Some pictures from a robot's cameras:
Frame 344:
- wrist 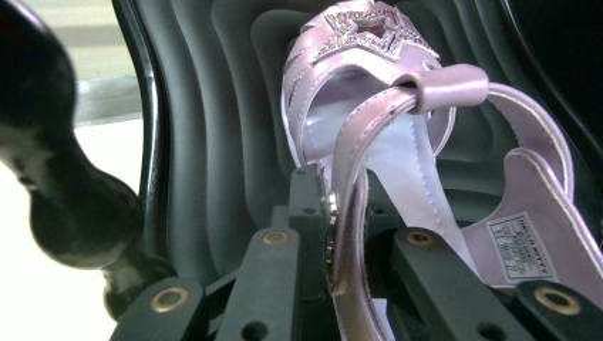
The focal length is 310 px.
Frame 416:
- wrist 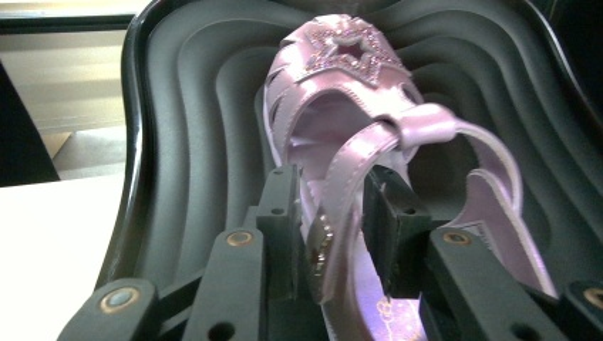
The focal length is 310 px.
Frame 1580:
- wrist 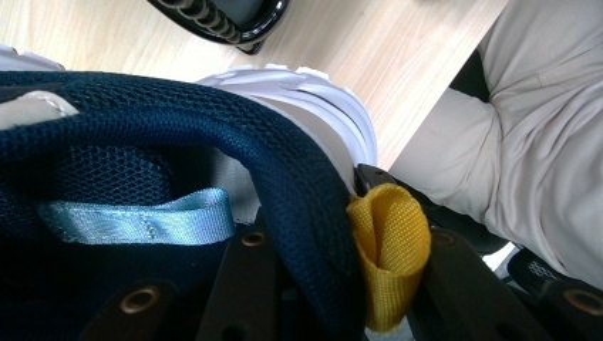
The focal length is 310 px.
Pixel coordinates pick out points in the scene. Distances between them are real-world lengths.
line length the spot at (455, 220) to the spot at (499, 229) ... 96 mm
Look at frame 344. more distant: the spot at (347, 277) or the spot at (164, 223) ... the spot at (164, 223)
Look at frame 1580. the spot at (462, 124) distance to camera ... 517 mm
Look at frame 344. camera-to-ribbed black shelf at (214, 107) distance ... 172 mm
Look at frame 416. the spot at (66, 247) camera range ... 298 mm
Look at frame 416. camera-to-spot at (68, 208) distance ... 342 mm
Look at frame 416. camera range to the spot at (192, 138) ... 163 mm
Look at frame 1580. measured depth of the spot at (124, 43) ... 383 mm
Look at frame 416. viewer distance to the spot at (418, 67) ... 205 mm
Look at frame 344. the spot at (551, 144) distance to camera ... 94 mm
